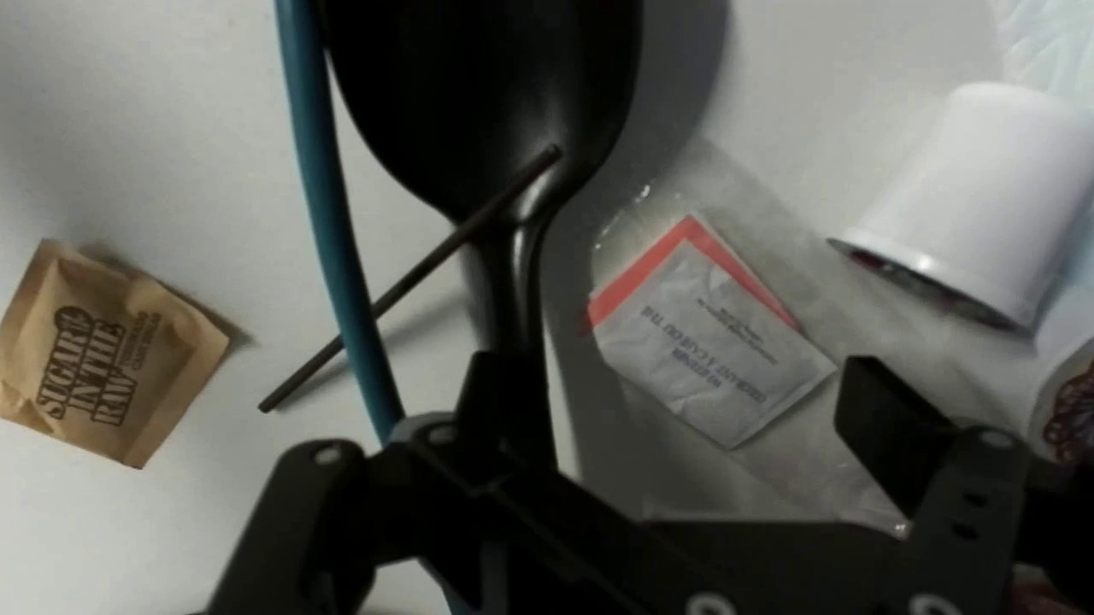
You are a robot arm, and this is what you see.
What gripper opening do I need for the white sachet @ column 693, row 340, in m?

The white sachet @ column 693, row 340: about 0.042 meters.

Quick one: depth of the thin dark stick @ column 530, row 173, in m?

I'd say 0.145 meters.

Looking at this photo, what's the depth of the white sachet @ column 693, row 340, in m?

Somewhere near 0.180 meters.

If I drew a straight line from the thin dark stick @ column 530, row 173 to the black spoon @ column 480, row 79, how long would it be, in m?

Roughly 0.023 meters in a straight line.

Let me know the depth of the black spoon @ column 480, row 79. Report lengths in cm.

Approximately 13.9 centimeters.

